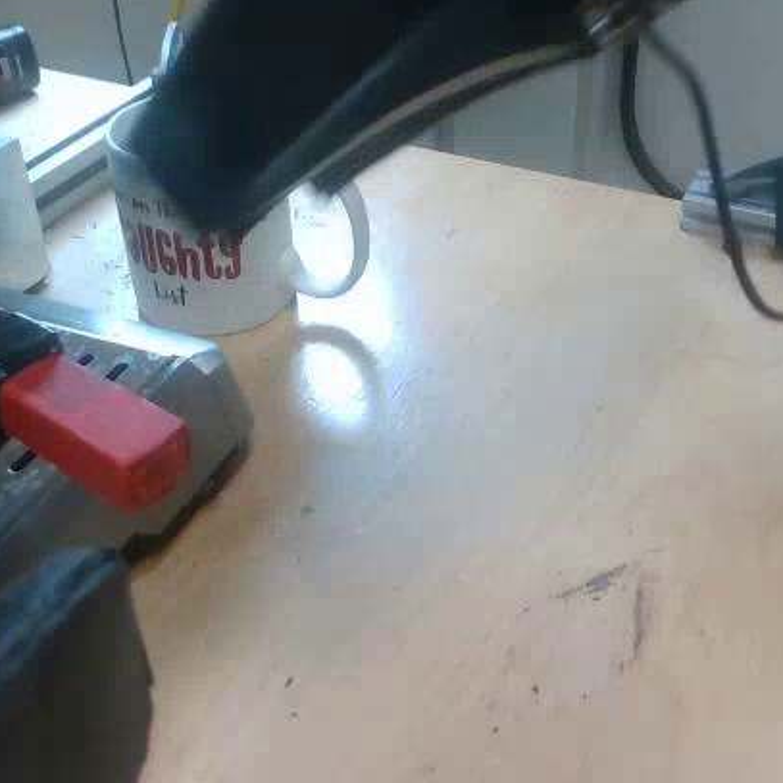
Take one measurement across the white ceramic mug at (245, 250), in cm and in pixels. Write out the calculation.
Real size ≈ 11.4 cm
Edge pixels: (117, 201), (347, 289)
Size in pixels = √((347 − 117)² + (289 − 201)²) = 246 px
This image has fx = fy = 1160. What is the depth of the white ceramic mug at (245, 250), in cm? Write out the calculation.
Distance = focal length × real size ÷ size in pixels = 1160 × 11.4 ÷ 246 = 53.8 cm
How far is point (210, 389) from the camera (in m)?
0.462
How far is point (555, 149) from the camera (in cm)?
146.3
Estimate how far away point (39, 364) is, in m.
0.297
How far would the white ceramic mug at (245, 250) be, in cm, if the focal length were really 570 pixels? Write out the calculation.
Distance = focal length × real size ÷ size in pixels = 570 × 11.4 ÷ 246 = 26.4 cm
